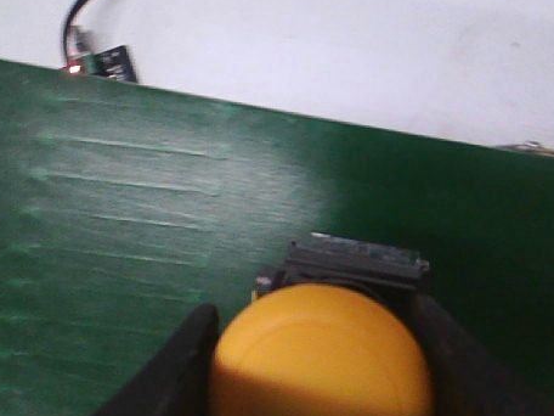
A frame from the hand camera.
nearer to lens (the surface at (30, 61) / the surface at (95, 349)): The surface at (95, 349).
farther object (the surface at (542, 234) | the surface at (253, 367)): The surface at (542, 234).
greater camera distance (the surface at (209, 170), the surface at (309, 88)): The surface at (309, 88).
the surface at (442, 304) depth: 9 in.
